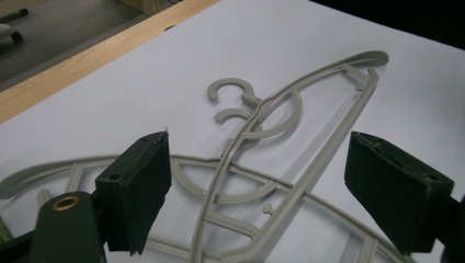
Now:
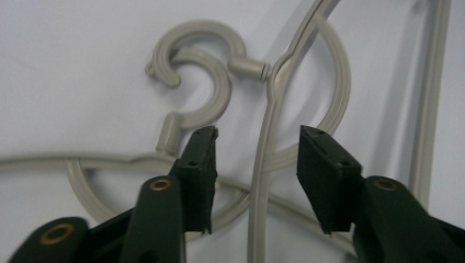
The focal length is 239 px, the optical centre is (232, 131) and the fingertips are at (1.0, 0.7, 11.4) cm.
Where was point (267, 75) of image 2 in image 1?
[257, 102]
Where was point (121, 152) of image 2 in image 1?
[199, 157]
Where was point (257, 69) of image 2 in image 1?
[253, 99]
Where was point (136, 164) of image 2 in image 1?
[209, 163]
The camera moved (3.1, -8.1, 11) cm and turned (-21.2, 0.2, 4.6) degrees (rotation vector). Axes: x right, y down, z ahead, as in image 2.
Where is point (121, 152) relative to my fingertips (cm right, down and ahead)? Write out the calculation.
Match in image 1: (199, 157)
Lens distortion: small
Corrected for the turn = (199, 157) rotated by (21.2, -0.2, -4.6) degrees = (196, 70)
Disparity in y = 70 - 152 = -82 px
Pixels from centre = 70 - 131 = -61 px
Depth = (focal length × move down - pixels from centre × move ahead) / disparity = (239 × (-8.1) - (-61) × 11) / (-82) = (-1935.9 - (-671)) / (-82) = -1264.9 / (-82) = 15.4 cm
Right of the camera = (x - centre x) × depth / focal length = (121 - 232) × 15.4 / 239 = -7.2 cm
Down from the camera = (y - centre y) × depth / focal length = (152 - 131) × 15.4 / 239 = 1.4 cm
Offset = (right, down, depth) - fingertips = (-7.2, 1.4, 15.4) - (1.0, 0.7, 11.4) = (-8.2, 0.7, 4.0) cm
Between the fingers? no
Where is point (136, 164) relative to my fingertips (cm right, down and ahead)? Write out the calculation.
Match in image 1: (209, 163)
Lens distortion: small
Corrected for the turn = (209, 163) rotated by (21.2, -0.2, -4.6) degrees = (207, 75)
Disparity in y = 75 - 164 = -89 px
Pixels from centre = 75 - 131 = -56 px
Depth = (focal length × move down - pixels from centre × move ahead) / disparity = (239 × (-8.1) - (-56) × 11) / (-89) = (-1935.9 - (-616)) / (-89) = -1319.9 / (-89) = 14.8 cm
Right of the camera = (x - centre x) × depth / focal length = (136 - 232) × 14.8 / 239 = -5.9 cm
Down from the camera = (y - centre y) × depth / focal length = (164 - 131) × 14.8 / 239 = 2.0 cm
Offset = (right, down, depth) - fingertips = (-5.9, 2.0, 14.8) - (1.0, 0.7, 11.4) = (-6.9, 1.3, 3.4) cm
Between the fingers? no
